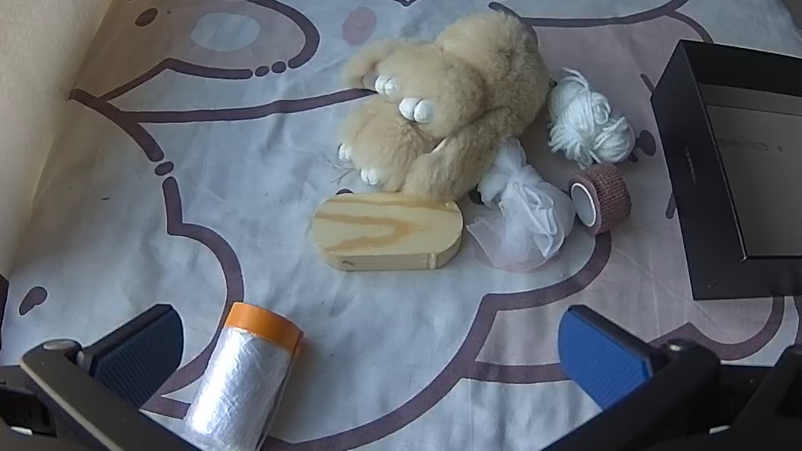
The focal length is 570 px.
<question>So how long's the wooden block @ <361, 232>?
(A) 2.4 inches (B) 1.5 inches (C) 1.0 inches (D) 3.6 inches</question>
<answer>D</answer>
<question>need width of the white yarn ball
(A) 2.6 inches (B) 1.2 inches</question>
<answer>A</answer>
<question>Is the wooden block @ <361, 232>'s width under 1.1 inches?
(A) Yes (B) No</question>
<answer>B</answer>
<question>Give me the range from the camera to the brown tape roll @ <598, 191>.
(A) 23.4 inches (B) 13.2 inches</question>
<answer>B</answer>
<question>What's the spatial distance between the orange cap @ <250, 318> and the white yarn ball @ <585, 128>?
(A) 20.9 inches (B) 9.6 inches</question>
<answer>B</answer>
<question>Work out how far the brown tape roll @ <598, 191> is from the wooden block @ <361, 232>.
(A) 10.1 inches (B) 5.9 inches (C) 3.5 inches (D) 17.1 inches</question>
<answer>B</answer>
